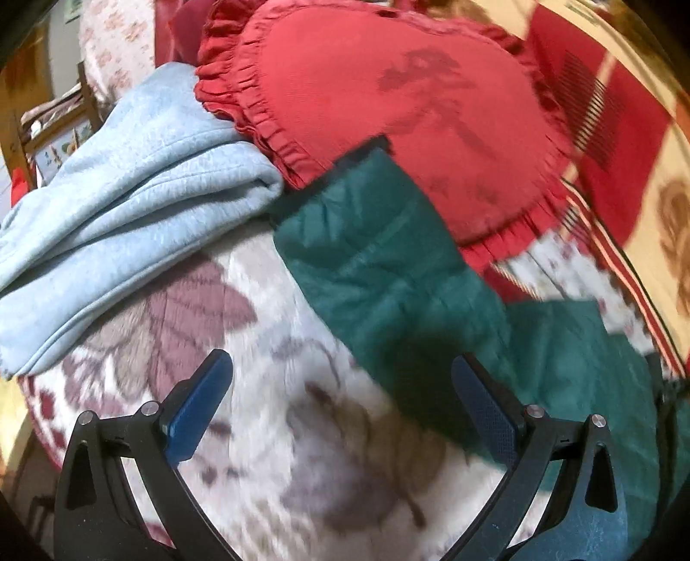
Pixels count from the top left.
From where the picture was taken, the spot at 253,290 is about 19.7 cm away.
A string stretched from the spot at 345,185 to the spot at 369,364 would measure 14.4 cm.
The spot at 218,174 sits 16.2 cm from the camera.
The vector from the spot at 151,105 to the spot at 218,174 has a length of 15.5 cm.
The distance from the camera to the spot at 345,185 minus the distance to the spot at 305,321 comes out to -4.9 cm.
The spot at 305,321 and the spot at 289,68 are 22.3 cm apart.
